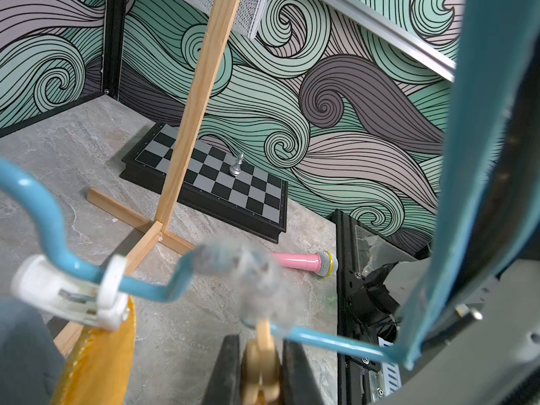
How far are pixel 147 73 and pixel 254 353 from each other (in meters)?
0.782

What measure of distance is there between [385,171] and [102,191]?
678 mm

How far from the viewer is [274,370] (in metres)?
0.075

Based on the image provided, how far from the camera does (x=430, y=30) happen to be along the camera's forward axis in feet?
1.771

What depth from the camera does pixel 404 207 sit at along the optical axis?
2.539ft

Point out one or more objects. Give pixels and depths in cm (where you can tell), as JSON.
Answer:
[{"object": "grey-blue insole", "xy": [4, 357]}, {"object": "pale orange clip", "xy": [260, 369], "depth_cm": 7.5}, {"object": "orange insole", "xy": [93, 369]}, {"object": "white clip", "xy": [68, 290]}]

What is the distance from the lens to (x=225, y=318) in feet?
1.390

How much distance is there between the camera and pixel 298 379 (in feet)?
0.223

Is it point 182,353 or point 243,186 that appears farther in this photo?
point 243,186

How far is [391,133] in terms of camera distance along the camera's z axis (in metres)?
0.668

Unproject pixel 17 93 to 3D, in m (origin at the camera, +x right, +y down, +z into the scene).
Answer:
(-0.494, -0.200, 0.486)

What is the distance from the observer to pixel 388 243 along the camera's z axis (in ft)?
2.576

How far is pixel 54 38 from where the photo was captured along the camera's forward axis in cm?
51.2

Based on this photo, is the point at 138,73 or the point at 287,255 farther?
the point at 138,73

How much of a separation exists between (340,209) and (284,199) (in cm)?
25.0

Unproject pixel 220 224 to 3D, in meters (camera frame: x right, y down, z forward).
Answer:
(-0.107, 0.044, 0.556)

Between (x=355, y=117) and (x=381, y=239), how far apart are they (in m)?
0.342

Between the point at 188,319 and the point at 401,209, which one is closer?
the point at 188,319
